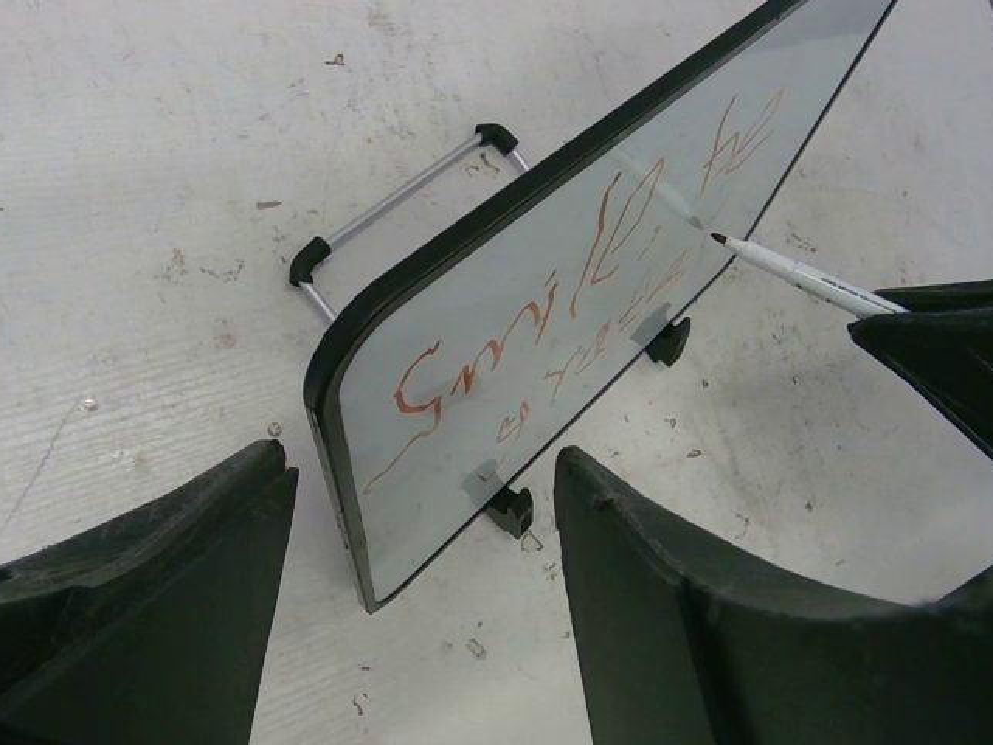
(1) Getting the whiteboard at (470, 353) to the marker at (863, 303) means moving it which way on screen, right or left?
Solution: right
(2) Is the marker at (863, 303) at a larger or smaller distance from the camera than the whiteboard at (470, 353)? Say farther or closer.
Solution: farther
